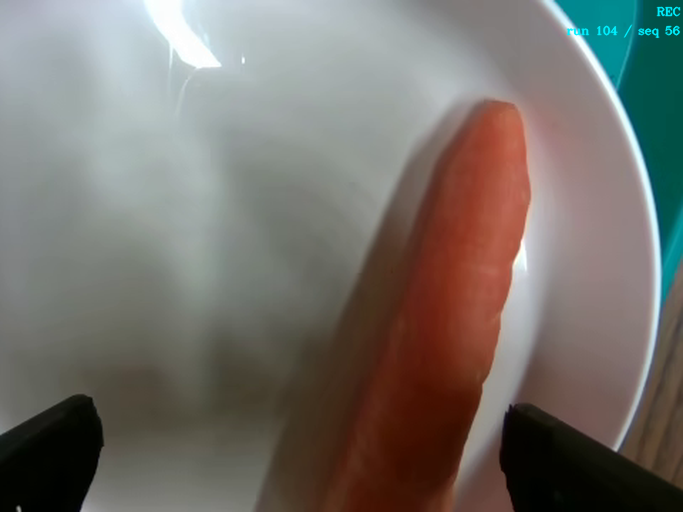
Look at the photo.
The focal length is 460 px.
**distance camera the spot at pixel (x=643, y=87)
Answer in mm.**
around 99 millimeters

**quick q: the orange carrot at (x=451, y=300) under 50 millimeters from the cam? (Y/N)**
N

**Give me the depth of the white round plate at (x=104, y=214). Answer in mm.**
around 96 millimeters

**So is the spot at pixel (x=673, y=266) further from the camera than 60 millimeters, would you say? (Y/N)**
Y

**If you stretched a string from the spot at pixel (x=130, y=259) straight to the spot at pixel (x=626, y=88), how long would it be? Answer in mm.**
around 112 millimeters

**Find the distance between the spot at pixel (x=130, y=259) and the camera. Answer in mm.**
around 100 millimeters

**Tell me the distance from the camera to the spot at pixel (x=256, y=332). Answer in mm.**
around 110 millimeters

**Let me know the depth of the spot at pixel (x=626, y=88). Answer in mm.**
around 101 millimeters

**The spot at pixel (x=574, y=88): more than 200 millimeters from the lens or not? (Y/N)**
N

